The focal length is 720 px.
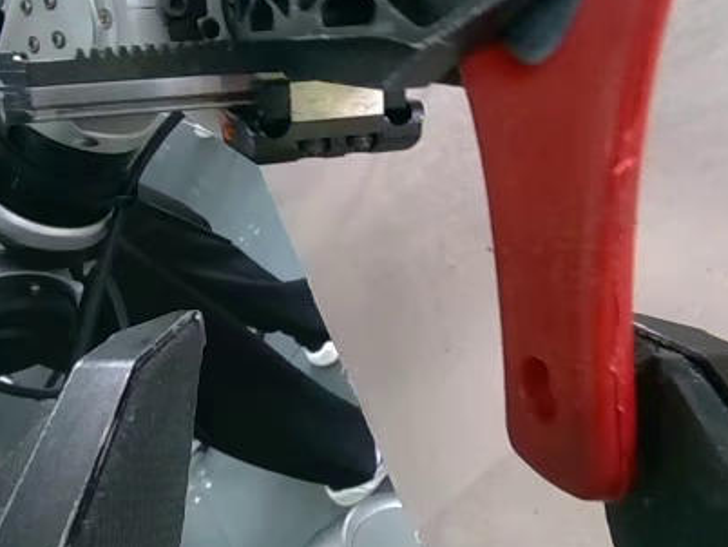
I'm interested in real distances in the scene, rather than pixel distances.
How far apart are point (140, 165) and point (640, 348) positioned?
236mm

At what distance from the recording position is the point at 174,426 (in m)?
0.085

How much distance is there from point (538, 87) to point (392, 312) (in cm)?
19.4

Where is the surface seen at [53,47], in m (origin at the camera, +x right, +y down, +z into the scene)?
(-0.096, -0.070, 0.215)

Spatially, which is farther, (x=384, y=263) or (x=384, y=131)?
(x=384, y=263)

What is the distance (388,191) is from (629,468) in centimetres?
21.6

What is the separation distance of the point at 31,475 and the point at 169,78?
89 millimetres

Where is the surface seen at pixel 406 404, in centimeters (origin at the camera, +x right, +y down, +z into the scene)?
(1.3, 4.3, 23.4)

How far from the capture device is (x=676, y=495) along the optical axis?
0.238 feet

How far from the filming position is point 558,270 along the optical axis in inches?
2.74

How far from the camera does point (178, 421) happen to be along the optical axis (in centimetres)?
8.8

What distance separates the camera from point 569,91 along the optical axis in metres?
0.063

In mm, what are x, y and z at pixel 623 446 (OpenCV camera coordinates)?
(27, 18, 76)

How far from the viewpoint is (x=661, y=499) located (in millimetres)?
75

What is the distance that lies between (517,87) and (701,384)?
0.034 metres

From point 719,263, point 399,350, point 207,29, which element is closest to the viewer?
point 207,29

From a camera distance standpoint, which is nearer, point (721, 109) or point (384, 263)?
point (721, 109)

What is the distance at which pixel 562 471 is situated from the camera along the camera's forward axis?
0.080m

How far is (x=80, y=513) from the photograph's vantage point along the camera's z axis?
5.9 centimetres

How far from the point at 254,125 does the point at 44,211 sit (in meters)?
0.162

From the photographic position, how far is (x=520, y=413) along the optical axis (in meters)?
0.082

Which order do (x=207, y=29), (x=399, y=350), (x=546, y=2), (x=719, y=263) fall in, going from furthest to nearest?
(x=399, y=350)
(x=719, y=263)
(x=207, y=29)
(x=546, y=2)

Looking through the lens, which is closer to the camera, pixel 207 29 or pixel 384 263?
pixel 207 29
